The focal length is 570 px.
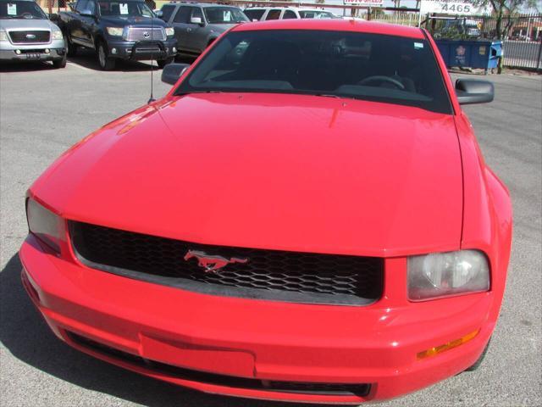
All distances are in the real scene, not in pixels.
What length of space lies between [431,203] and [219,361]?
94 centimetres

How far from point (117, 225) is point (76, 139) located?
510cm

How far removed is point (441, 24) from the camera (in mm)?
23000

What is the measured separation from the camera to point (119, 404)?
7.73 feet

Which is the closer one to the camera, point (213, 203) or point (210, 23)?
point (213, 203)

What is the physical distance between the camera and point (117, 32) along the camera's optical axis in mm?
13180

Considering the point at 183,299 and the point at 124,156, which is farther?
the point at 124,156

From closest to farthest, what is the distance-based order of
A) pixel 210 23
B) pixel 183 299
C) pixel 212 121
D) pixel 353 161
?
pixel 183 299, pixel 353 161, pixel 212 121, pixel 210 23

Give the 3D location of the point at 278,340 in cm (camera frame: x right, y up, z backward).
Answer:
(2, -44, -181)

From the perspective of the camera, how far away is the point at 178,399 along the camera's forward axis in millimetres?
2404

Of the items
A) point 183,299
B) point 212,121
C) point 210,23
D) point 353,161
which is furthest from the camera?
point 210,23

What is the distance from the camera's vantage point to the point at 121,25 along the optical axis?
1326cm

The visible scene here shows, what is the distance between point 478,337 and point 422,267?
0.33m

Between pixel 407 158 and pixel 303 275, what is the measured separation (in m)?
0.77

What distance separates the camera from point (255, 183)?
2.15 m

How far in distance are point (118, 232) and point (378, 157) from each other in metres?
1.10

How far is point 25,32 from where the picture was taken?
12352 mm

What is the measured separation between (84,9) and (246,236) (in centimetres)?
1447

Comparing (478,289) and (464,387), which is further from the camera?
(464,387)

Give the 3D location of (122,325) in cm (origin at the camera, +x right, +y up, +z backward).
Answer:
(-51, -42, -195)

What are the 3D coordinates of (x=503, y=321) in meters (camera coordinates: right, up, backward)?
(1.25, -0.63, -3.04)

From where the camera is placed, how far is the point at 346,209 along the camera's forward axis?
2.02 meters

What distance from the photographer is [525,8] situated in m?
19.8
